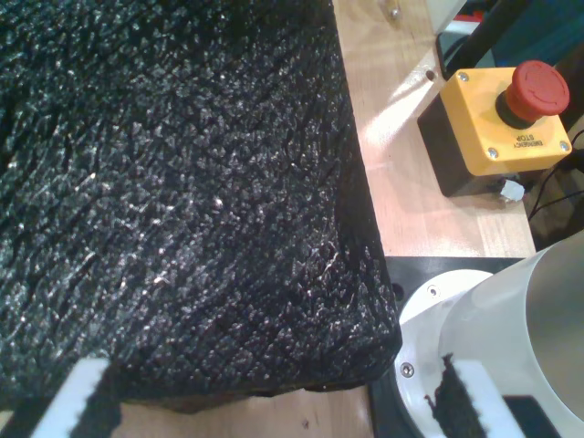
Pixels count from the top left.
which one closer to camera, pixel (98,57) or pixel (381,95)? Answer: Pixel (98,57) is closer to the camera.
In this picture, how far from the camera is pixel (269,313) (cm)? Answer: That's 23.1 cm.
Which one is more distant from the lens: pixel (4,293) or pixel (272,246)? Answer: My answer is pixel (272,246).
